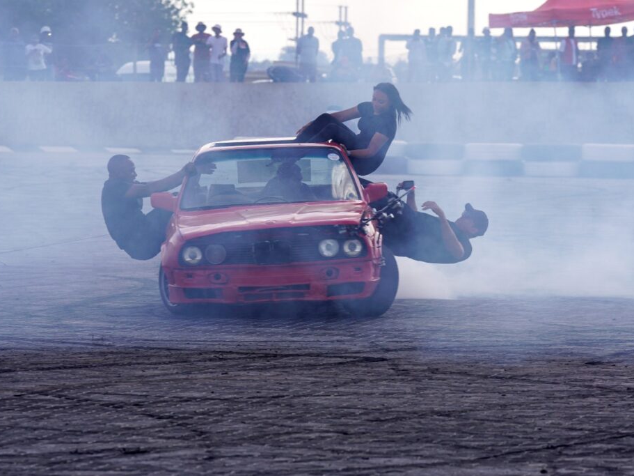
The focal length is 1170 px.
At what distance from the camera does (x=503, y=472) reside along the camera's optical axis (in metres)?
4.46

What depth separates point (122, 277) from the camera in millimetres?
10168

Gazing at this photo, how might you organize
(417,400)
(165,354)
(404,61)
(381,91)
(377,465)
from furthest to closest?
(404,61) > (381,91) > (165,354) > (417,400) > (377,465)

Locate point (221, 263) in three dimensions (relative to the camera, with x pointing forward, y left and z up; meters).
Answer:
(7.70, 0.63, -0.17)

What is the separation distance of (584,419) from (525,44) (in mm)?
21569

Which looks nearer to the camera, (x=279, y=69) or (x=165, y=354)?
(x=165, y=354)

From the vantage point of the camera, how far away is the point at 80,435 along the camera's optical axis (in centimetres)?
499

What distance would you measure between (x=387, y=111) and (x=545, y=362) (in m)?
3.40

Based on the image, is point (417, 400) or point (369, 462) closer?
point (369, 462)

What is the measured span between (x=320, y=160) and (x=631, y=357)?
3106 millimetres

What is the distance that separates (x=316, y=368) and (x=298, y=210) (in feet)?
6.93

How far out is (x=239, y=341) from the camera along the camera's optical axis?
23.4ft

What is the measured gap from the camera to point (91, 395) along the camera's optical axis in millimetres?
5705

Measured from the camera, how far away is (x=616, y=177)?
70.1ft

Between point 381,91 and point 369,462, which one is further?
point 381,91

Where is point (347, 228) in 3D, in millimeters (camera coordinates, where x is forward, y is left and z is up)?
(7782, -203, 65)

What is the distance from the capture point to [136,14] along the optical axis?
53.8 metres

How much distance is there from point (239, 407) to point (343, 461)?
38.8 inches

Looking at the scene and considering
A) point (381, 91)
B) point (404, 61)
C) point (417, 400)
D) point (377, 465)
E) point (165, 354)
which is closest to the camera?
point (377, 465)

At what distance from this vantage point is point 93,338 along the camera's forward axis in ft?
23.8

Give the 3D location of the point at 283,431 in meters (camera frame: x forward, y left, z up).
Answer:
(5.06, 0.14, -0.83)

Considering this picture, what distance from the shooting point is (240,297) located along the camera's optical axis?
7702mm

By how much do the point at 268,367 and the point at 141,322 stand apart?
5.85 ft
